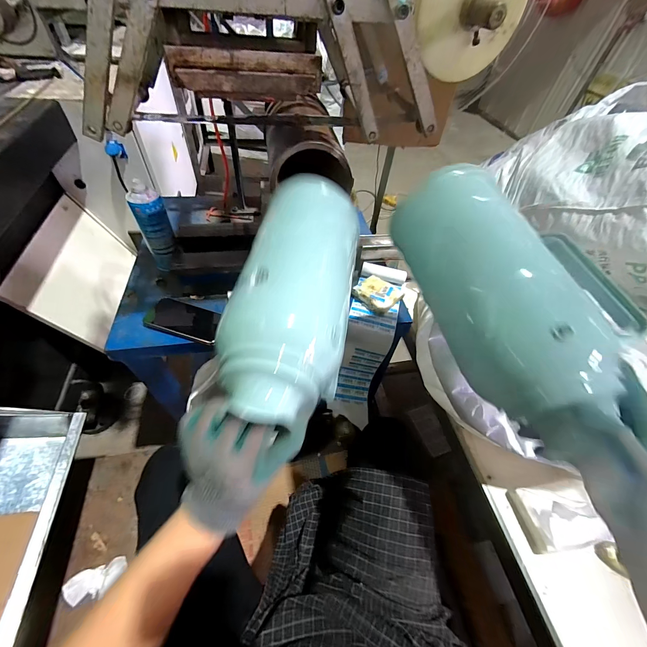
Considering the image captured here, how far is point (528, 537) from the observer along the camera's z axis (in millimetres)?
480

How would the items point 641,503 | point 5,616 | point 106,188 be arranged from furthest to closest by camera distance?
point 106,188 > point 5,616 > point 641,503

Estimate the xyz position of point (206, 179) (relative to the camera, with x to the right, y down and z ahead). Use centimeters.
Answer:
(-85.8, -104.8, 211.9)

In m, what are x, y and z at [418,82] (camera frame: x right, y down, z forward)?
(0.124, -0.315, 0.379)

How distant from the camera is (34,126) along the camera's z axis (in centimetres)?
80.5

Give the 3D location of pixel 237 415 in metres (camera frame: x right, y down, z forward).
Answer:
(-0.081, 0.087, 0.273)

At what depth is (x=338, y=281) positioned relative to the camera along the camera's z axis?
1.274 feet

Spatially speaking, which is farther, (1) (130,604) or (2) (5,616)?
(2) (5,616)

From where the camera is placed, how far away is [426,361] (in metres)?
0.533

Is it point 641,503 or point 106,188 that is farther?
point 106,188

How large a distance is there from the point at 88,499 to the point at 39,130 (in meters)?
1.068

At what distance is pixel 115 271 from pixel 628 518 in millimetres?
1529

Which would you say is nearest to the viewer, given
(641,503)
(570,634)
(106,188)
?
(641,503)

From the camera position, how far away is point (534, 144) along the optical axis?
1019 millimetres

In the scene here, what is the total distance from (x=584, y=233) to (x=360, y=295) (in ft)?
1.947

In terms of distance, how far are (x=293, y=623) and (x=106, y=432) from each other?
3.512 feet

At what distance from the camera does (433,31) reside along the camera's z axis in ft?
1.246

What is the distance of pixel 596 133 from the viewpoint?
33.73 inches

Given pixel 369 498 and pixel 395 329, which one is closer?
pixel 369 498

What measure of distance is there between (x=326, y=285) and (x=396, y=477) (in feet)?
1.130

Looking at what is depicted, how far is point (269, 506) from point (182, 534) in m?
0.662

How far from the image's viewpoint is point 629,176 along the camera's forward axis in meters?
0.699

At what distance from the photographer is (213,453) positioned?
0.268 m
